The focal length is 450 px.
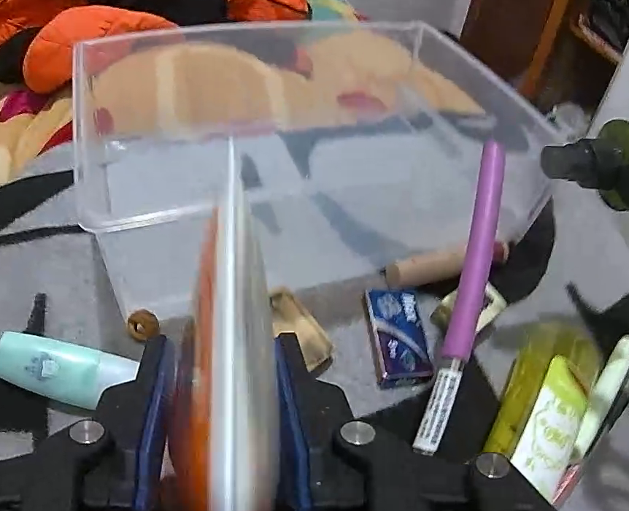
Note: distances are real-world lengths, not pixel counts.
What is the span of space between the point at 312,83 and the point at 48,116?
352 mm

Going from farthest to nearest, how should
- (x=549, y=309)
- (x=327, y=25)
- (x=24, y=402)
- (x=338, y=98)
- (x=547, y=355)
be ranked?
(x=338, y=98), (x=327, y=25), (x=549, y=309), (x=547, y=355), (x=24, y=402)

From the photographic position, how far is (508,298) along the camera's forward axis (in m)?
0.249

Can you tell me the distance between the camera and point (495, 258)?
0.251m

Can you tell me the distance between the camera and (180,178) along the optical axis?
0.255 meters

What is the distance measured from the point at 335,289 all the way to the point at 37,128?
0.435 meters

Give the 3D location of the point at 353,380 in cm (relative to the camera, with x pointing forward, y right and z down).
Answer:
(19.7, 1.9, 5.6)

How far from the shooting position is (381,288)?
23.4 cm

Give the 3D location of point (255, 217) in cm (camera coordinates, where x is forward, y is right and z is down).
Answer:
(16.2, -2.1, -1.4)

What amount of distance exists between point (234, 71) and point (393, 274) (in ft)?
0.539

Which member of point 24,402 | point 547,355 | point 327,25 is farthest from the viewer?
point 327,25

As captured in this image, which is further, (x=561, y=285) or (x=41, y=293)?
(x=561, y=285)

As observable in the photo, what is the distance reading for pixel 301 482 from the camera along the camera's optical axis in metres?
0.070

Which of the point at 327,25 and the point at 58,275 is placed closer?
the point at 58,275

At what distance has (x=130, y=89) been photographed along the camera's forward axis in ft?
0.814

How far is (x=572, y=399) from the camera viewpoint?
0.169 metres

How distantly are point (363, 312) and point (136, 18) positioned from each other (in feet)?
1.465

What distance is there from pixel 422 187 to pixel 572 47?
159.1cm

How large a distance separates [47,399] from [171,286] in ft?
0.238

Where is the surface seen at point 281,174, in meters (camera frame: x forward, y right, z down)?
(0.275, -0.020, -0.050)

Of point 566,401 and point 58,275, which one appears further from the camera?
point 58,275

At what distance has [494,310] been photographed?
21.9cm

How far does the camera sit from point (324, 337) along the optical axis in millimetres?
197
